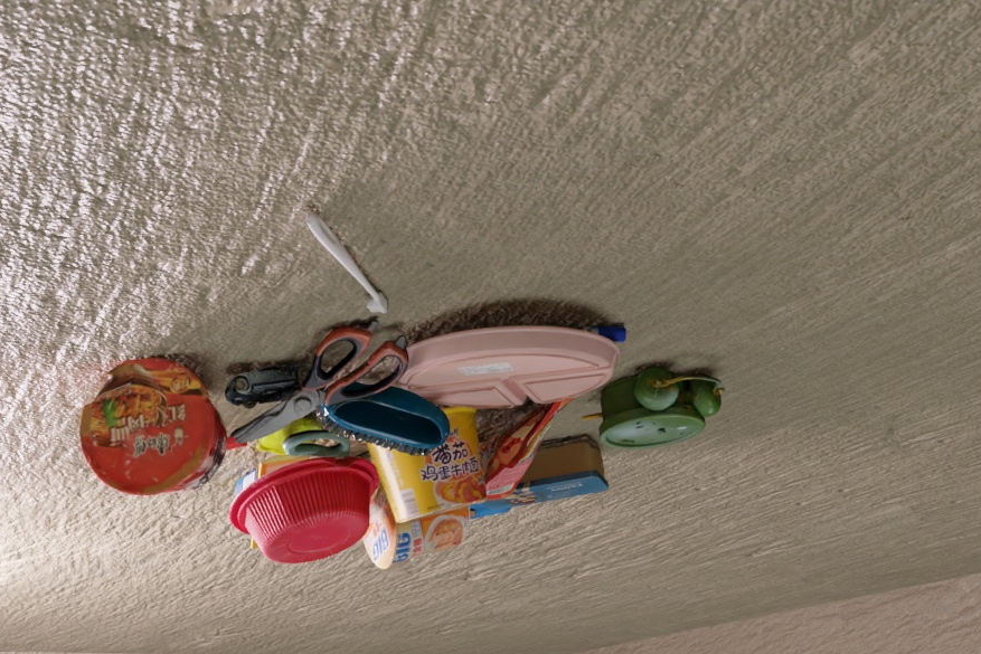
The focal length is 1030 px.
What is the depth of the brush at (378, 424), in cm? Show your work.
Edge pixels: (323, 407), (446, 440)
Physical span across the view ≈ 13.2 cm
Apparent span = √((446 − 323)² + (440 − 407)²) = 127 px
Distance from the camera = focal length × physical span ÷ apparent span = 1030 × 13.2 ÷ 127 = 107.1 cm
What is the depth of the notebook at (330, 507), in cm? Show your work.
Edge pixels: (245, 512), (370, 512)
Physical span across the view ≈ 16.1 cm
Apparent span = 370 − 245 = 125 px
Distance from the camera = focal length × physical span ÷ apparent span = 1030 × 16.1 ÷ 125 = 132.7 cm
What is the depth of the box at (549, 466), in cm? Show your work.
Edge pixels: (486, 501), (607, 480)
Physical span across the view ≈ 16.4 cm
Apparent span = √((607 − 486)² + (501 − 480)²) = 123 px
Distance from the camera = focal length × physical span ÷ apparent span = 1030 × 16.4 ÷ 123 = 137.3 cm
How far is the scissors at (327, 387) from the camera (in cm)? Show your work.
Edge pixels: (236, 404), (402, 339)
Physical span across the view ≈ 17.5 cm
Apparent span = √((402 − 236)² + (404 − 339)²) = 178 px
Distance from the camera = focal length × physical span ÷ apparent span = 1030 × 17.5 ÷ 178 = 101.3 cm
